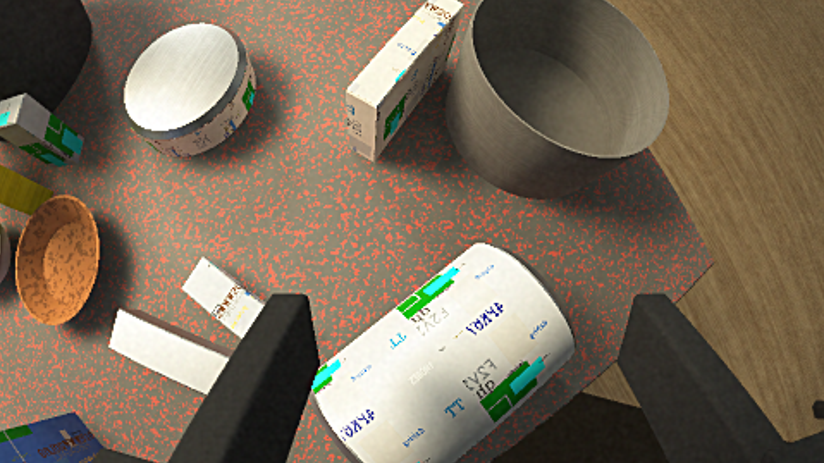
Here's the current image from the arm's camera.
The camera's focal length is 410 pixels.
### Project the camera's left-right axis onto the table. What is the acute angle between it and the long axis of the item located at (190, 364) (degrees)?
approx. 18 deg

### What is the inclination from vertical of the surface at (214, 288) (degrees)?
approx. 90 deg

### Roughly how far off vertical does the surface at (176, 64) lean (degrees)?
approx. 90 deg

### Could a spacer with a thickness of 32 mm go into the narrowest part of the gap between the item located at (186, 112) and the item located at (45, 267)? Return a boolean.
true

